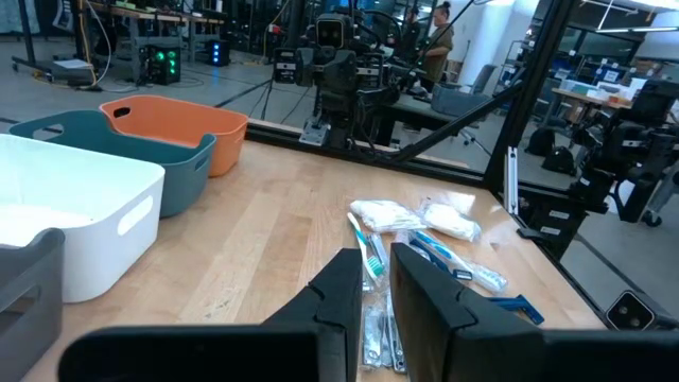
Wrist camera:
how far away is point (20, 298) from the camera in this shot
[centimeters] Roughly 20.9 cm.
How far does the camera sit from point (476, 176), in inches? 31.1 in, roughly.
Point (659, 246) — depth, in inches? It's roughly 110.2 in from the lens.
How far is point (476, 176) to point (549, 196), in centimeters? Looks like 16.6 cm.
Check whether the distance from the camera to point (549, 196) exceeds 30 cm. yes
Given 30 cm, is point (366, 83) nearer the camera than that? no
